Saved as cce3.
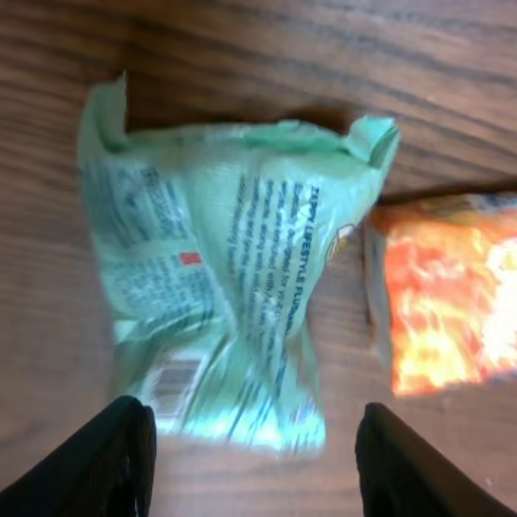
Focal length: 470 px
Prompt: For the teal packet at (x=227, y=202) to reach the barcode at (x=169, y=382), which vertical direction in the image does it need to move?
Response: down

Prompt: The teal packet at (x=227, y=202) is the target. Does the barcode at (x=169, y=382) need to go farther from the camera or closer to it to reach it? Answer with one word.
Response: closer

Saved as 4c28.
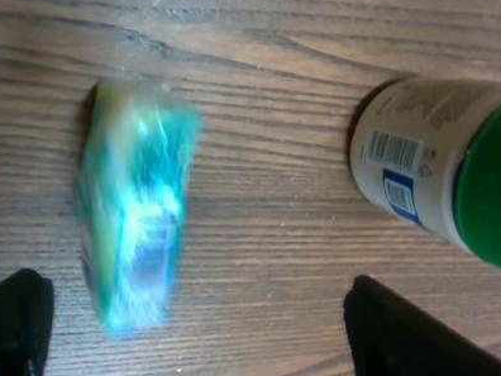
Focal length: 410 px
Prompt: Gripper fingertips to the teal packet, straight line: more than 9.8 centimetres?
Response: No

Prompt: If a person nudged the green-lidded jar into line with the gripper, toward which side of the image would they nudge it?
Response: left

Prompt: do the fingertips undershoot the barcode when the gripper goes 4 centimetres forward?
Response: Yes

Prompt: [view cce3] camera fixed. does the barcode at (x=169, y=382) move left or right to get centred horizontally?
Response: right

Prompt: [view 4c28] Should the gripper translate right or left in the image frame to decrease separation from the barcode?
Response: right

